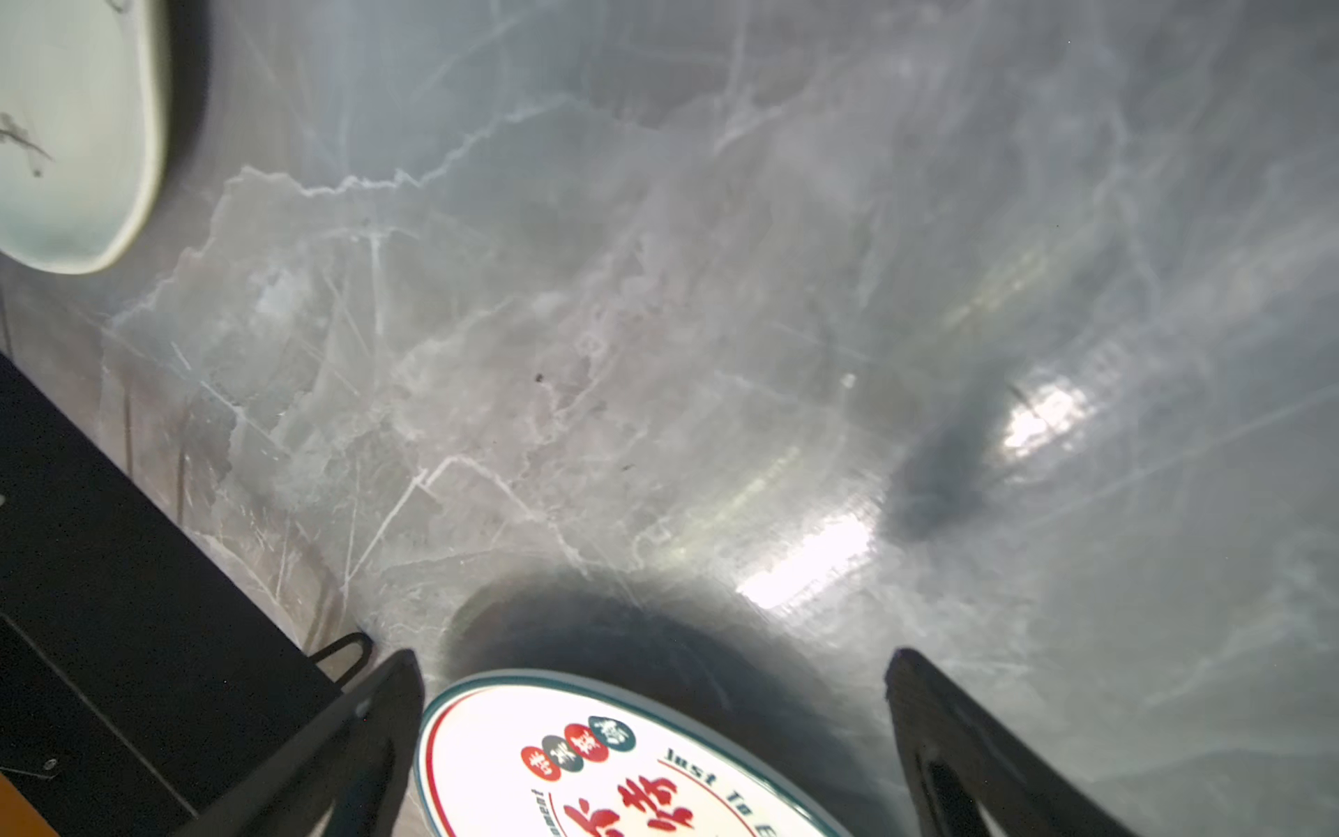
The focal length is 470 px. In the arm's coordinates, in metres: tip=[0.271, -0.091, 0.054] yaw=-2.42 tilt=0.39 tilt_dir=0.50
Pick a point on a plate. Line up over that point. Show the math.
Plate: pixel (551, 754)
Going straight down, the gripper lands at: (706, 540)
Gap right in the image ≈ -0.055 m
Gap up in the image ≈ -0.101 m
Image right, in the arm's axes = (cos(yaw), sin(yaw)) = (cos(-2.42), sin(-2.42)) = (-0.751, -0.661)
Image up, in the arm's axes = (-sin(yaw), cos(yaw)) = (0.661, -0.751)
Move = gap right × image right + gap up × image up = -0.055 × (-0.751, -0.661) + (-0.101) × (0.661, -0.751) = (-0.025, 0.112) m
New position = tip + move = (0.271, -0.091) + (-0.025, 0.112) = (0.246, 0.021) m
Distance to move = √((-0.025)² + 0.112²) = 0.115 m
Already lined up (within 0.02 m)? 0.115 ≥ 0.02, so no
